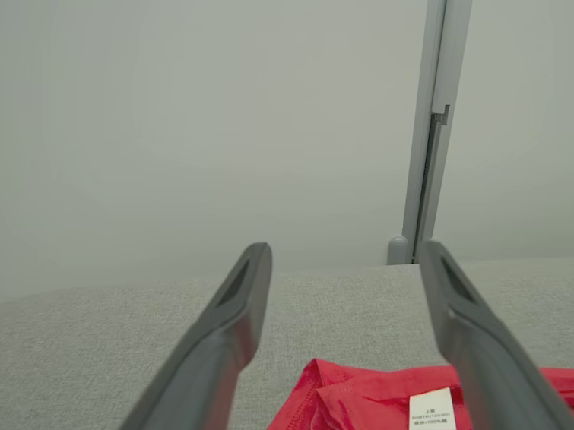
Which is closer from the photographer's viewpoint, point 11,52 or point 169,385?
point 169,385

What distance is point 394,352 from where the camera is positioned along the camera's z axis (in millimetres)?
289

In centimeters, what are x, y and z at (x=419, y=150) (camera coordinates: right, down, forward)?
(24.5, -12.0, 66.9)

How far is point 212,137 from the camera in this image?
66.9 cm

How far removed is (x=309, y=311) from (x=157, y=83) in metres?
0.464

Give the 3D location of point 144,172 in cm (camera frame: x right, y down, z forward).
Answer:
(-24.0, -7.3, 69.7)

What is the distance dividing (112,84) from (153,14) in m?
0.126

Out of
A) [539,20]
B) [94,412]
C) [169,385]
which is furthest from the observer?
[539,20]

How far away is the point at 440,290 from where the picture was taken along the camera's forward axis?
0.270 ft

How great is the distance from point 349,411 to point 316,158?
0.517 metres

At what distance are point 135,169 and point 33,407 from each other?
470 millimetres

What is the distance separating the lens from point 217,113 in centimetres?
65.1

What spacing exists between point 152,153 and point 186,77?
142mm

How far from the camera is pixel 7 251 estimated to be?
76.8 cm

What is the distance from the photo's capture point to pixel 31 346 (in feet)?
1.144

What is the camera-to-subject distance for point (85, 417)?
10.62 inches

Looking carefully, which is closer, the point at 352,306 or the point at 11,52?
the point at 352,306

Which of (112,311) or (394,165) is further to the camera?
(394,165)

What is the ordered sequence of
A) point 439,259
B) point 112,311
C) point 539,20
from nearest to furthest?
point 439,259 < point 112,311 < point 539,20

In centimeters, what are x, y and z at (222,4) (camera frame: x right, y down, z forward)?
(-9.3, -31.2, 58.3)

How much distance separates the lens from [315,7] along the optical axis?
578 millimetres

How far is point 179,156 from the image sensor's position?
2.243 feet

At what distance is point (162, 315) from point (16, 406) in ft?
0.396
